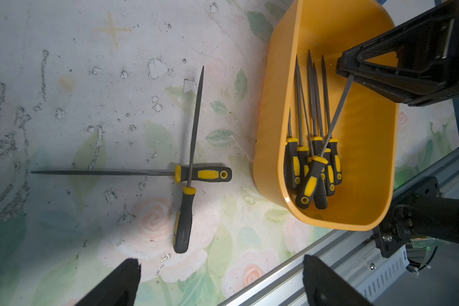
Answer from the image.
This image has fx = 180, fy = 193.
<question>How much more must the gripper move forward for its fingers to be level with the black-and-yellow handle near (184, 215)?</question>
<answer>roughly 6 cm</answer>
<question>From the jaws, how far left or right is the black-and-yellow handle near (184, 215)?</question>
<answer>left by 3 cm</answer>
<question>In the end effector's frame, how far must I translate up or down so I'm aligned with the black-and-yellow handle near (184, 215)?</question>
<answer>down by 4 cm</answer>
